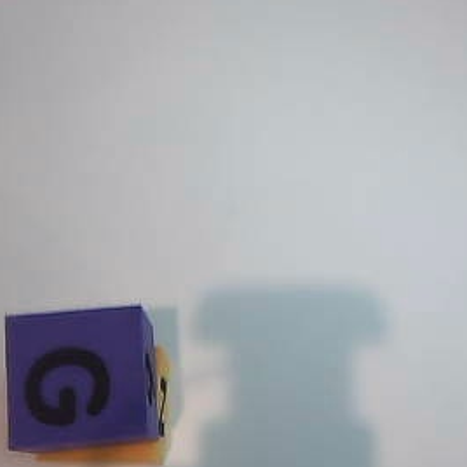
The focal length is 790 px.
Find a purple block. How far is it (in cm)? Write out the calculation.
Position in the image: (81, 366)
Opposite edges: (7, 385), (153, 373)
Size in pixels = √((153 - 7)² + (385 - 373)²) = 146 px
Real size ≈ 5.4 cm
Depth = focal length · real size / size in pixels = 790 · 5.4 / 146 = 29.2 cm
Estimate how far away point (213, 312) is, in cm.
40.7
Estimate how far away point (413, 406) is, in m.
0.401
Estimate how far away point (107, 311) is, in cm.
30.2
